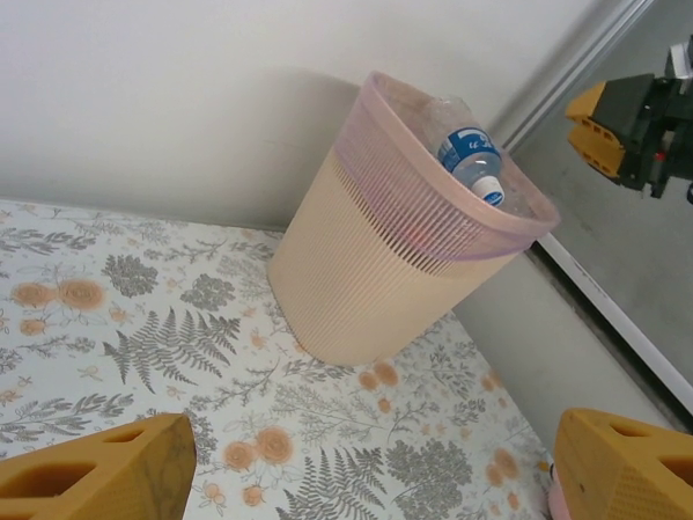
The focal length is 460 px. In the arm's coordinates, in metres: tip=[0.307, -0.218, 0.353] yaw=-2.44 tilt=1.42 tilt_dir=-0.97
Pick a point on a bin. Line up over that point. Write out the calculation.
Bin: pixel (386, 243)
Spot straight below the gripper: below the picture
Error right in the picture: about 0.105 m
Error up in the picture: about 0.337 m
Picture right, in the arm's axes = (cos(yaw), sin(yaw)) = (cos(-2.44), sin(-2.44)) = (-0.764, -0.645)
Picture up, in the arm's axes = (-sin(yaw), cos(yaw)) = (0.645, -0.764)
Move = error right * picture right + error up * picture up = 0.105 * (-0.764, -0.645) + 0.337 * (0.645, -0.764) = (0.137, -0.325) m
Target = tip + move = (0.307, -0.218) + (0.137, -0.325) = (0.444, -0.543) m
Length of the move = sqrt(0.137^2 + (-0.325)^2) = 0.353 m
Lined up to begin with (within 0.02 m)? 0.353 >= 0.02, so no
